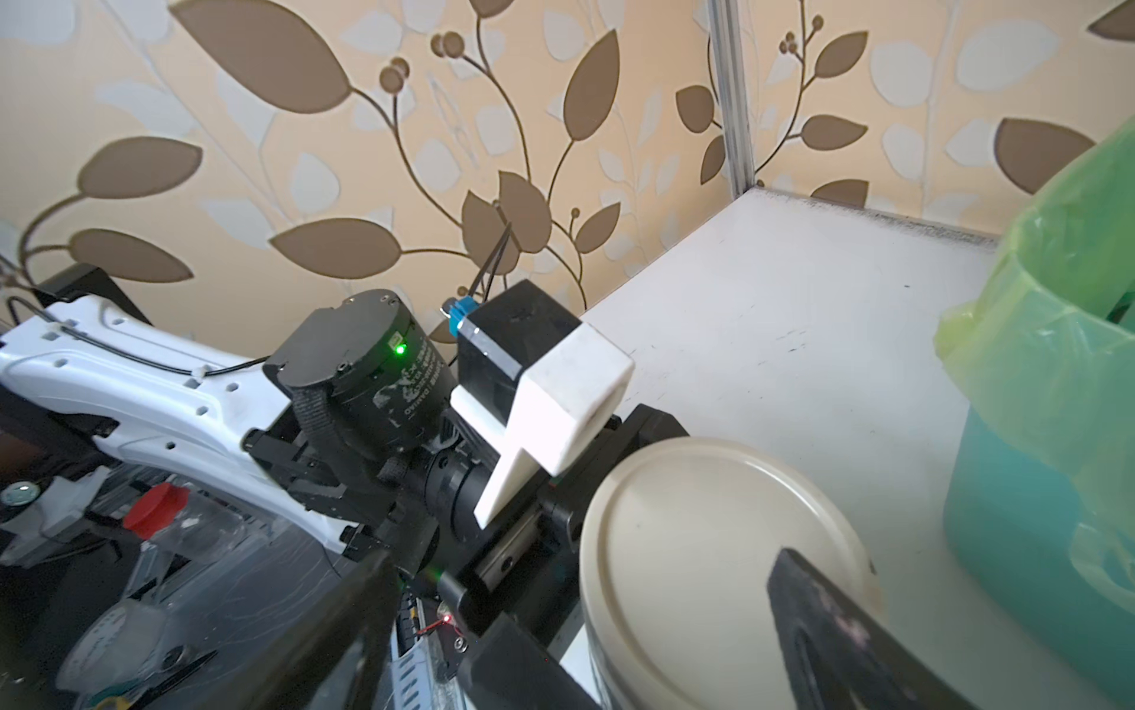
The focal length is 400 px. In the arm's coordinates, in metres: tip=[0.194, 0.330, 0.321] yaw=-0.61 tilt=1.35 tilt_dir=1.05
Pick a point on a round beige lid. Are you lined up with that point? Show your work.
Round beige lid: pixel (695, 513)
Going straight down, the gripper lands at: (598, 595)
Offset right in the image ≈ 0.027 m
Offset up in the image ≈ 0.020 m
Image right, in the arm's axes = (cos(yaw), sin(yaw)) = (cos(-0.61), sin(-0.61)) = (0.820, -0.573)
Image up, in the arm's axes = (-sin(yaw), cos(yaw)) = (0.573, 0.820)
Move = offset right · image right + offset up · image up = 0.027 · (0.820, -0.573) + 0.020 · (0.573, 0.820) = (0.034, 0.001) m
Target = tip + move = (0.194, 0.330) + (0.034, 0.001) = (0.228, 0.331) m
Length of the move = √(0.034² + 0.001²) = 0.034 m
Lined up (within 0.02 m)? 0.034 ≥ 0.02, so no
